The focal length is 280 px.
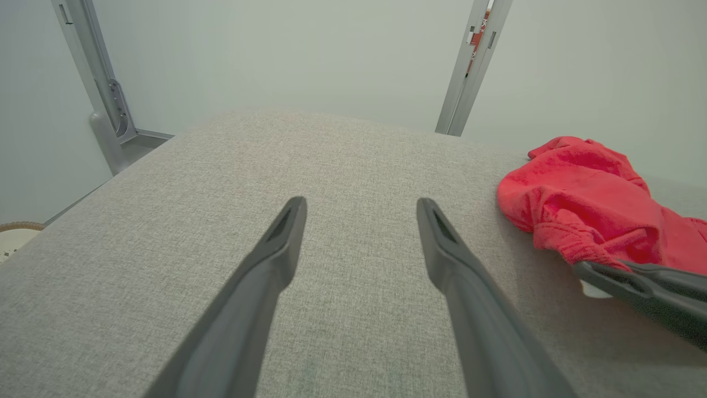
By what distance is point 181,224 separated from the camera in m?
0.228

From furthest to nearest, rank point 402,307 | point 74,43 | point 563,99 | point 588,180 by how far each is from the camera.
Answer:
point 563,99 > point 74,43 > point 588,180 > point 402,307

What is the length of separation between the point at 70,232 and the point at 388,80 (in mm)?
655

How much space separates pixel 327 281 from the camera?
0.201m

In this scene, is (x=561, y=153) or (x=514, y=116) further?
(x=514, y=116)

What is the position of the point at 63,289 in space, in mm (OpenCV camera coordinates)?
(-198, 62, 179)

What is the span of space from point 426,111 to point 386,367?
66.5 cm

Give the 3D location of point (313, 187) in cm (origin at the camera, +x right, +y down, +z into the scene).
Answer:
(-4.0, -1.2, 27.9)

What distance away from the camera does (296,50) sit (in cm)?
67.8

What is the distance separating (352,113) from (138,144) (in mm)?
751

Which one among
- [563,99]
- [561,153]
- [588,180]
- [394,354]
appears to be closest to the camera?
[394,354]

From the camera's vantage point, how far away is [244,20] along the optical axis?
654 millimetres

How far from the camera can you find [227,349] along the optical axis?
0.058 meters

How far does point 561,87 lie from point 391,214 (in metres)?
0.651

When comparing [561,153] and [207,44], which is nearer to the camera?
[561,153]

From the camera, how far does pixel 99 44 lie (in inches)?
28.78

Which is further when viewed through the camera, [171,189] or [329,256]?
[171,189]

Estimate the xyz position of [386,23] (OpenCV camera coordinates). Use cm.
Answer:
(7.5, -40.0, 61.4)

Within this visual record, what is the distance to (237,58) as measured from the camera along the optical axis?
2.329ft

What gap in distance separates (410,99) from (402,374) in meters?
0.662

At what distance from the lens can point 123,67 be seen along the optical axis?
0.772 meters

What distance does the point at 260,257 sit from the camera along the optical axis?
0.078 meters
